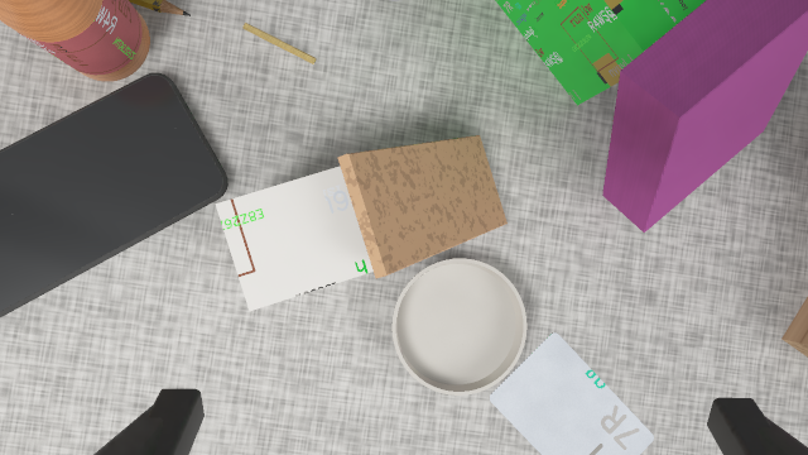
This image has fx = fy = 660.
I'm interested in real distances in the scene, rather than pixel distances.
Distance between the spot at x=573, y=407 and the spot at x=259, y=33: 272mm
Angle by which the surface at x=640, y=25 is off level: 0°
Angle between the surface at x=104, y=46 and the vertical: 0°
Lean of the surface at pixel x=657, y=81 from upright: 62°
